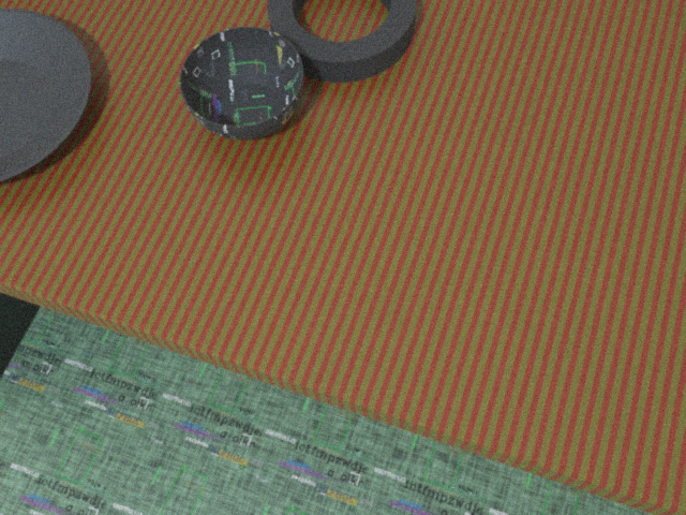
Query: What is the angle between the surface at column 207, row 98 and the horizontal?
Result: Approximately 48°
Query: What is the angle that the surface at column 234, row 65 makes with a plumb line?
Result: Approximately 38°
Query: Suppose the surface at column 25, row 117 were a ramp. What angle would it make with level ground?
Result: Approximately 0°
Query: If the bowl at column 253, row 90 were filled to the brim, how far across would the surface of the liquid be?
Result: Approximately 86 mm
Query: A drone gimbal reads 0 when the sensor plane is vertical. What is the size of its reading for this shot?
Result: Approximately 65°
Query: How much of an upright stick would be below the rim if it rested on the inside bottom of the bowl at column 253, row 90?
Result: Approximately 39 mm
